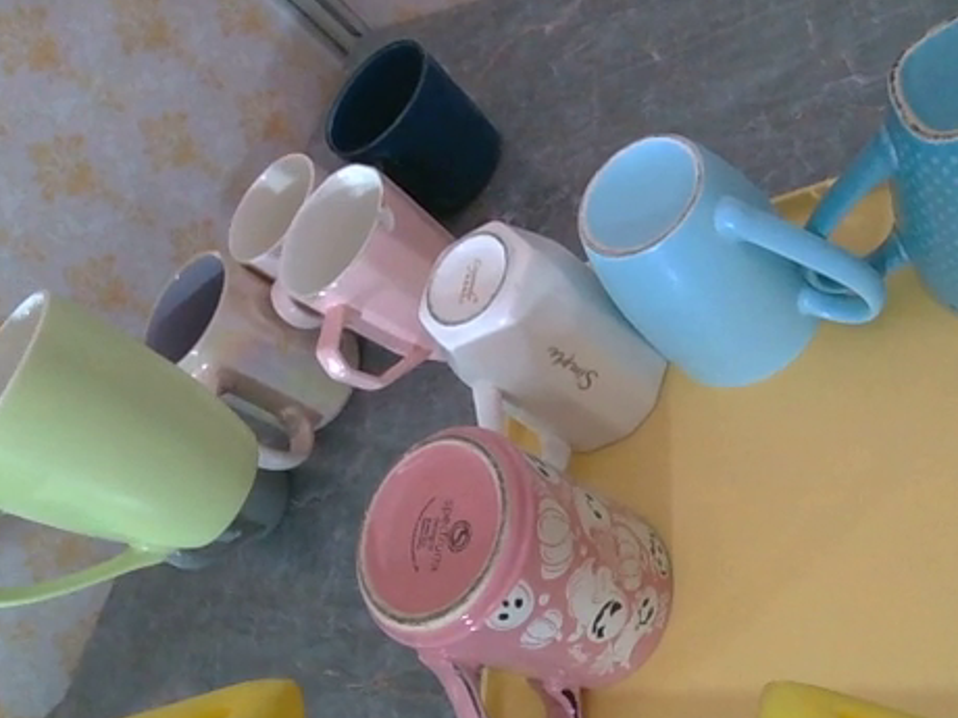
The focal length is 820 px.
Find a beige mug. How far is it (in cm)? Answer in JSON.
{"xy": [213, 325], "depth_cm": 47.7}
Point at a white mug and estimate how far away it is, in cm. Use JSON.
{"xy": [532, 336], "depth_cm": 34.7}
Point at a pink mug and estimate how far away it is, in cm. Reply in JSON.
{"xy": [494, 565], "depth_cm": 28.0}
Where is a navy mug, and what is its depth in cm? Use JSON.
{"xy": [402, 119], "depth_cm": 50.0}
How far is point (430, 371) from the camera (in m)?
0.53
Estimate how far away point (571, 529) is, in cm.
30.5
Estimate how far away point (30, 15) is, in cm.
61.5
